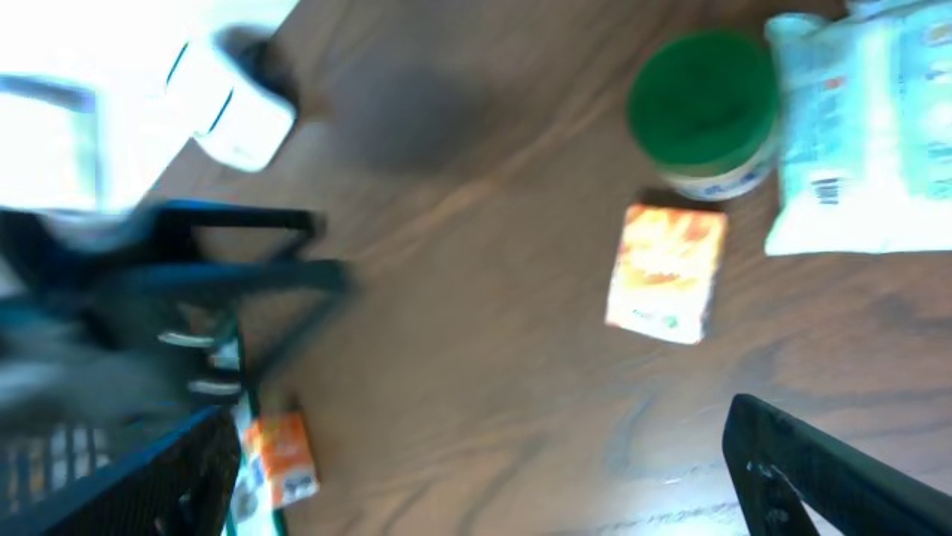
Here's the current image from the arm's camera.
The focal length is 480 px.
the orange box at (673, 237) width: 54 mm
